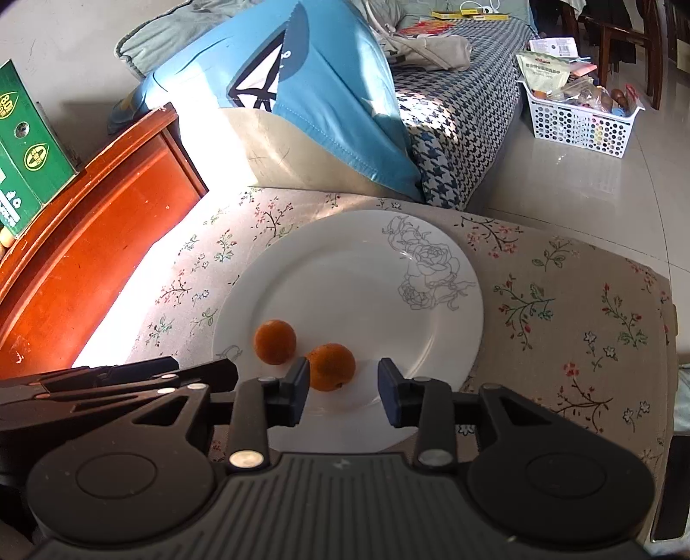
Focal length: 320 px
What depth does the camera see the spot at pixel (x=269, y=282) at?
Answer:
around 0.273 m
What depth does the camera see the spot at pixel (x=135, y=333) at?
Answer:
around 0.314 m
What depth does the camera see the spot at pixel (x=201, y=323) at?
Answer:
around 0.284 m
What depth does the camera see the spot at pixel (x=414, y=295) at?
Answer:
around 0.225 m
